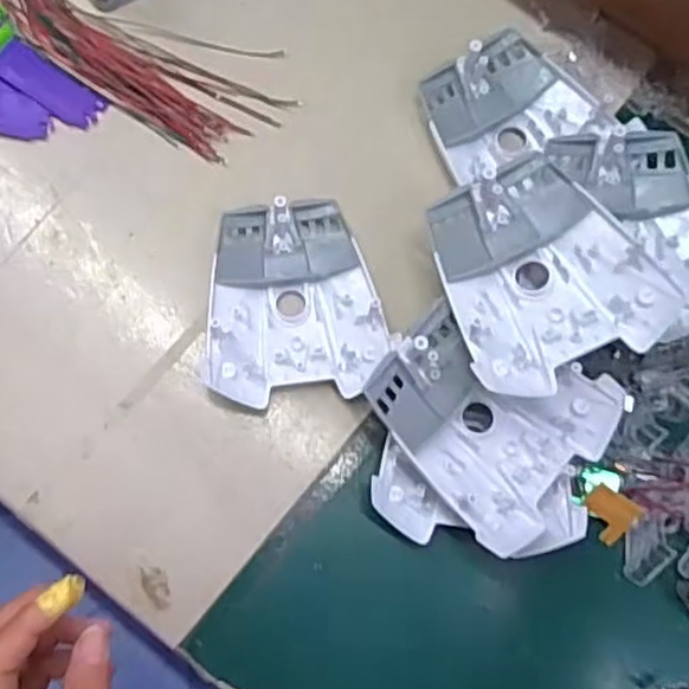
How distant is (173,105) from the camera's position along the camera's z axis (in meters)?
0.44

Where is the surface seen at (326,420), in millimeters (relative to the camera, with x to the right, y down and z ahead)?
(-11, 42, 406)

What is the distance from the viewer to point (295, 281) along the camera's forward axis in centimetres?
41.7

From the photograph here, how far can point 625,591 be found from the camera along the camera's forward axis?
15.79 inches

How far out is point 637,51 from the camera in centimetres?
46.7

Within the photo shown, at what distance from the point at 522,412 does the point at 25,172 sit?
305mm

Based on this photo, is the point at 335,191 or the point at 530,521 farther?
the point at 335,191

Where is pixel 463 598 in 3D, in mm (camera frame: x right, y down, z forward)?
(60, 131, 390)

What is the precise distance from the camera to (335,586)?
389mm

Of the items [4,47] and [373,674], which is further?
[4,47]

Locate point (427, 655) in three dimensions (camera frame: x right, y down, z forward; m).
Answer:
(0.041, 0.159, 0.384)

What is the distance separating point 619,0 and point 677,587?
0.33m

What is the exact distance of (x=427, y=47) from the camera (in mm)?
461

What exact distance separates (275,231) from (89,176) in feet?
0.37

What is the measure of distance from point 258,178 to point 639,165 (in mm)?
205

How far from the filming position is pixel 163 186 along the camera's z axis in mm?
424

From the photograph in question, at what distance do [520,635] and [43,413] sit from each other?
0.28 metres

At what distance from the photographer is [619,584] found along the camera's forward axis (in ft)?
1.32

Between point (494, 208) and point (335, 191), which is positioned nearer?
point (494, 208)

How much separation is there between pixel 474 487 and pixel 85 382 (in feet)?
0.69

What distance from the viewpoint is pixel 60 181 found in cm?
41.9
